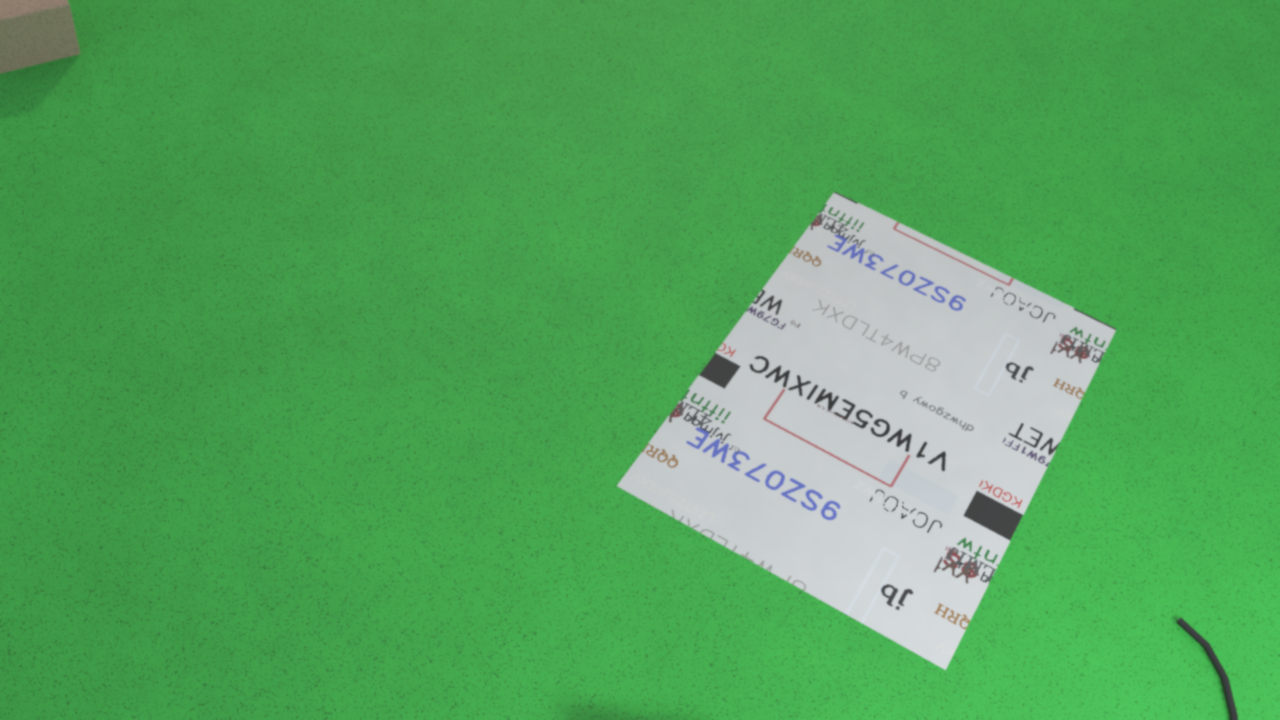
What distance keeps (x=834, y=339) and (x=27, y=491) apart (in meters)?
0.49

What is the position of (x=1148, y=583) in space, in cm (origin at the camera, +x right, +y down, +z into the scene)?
(29.5, 13.0, 87.2)

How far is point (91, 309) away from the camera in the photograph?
0.90 metres

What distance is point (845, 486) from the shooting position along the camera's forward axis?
0.89 metres

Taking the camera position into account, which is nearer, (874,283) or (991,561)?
(991,561)

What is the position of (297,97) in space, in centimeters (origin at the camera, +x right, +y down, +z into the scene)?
(-23.6, -18.1, 103.7)

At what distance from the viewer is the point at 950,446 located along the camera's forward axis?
0.92m

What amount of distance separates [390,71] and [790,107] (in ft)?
0.94

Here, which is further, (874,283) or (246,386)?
(874,283)

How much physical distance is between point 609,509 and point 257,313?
0.25m

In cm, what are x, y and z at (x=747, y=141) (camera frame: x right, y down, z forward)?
(7.6, -15.5, 106.4)

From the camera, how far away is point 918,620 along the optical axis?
32.97 inches

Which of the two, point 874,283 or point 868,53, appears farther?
point 868,53

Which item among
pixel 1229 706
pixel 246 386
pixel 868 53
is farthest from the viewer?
pixel 868 53

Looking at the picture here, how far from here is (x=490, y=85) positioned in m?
1.07

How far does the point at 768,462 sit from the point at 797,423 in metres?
0.04

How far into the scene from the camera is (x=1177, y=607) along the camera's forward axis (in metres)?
0.86

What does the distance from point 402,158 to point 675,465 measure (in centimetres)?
29.8

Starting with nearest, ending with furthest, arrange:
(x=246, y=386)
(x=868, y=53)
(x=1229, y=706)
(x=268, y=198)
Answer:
(x=1229, y=706) < (x=246, y=386) < (x=268, y=198) < (x=868, y=53)

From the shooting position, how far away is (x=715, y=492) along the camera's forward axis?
87.4 cm

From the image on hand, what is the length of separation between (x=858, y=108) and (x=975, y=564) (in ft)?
1.26

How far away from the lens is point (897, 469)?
90.0cm

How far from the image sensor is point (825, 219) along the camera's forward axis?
1.02 meters
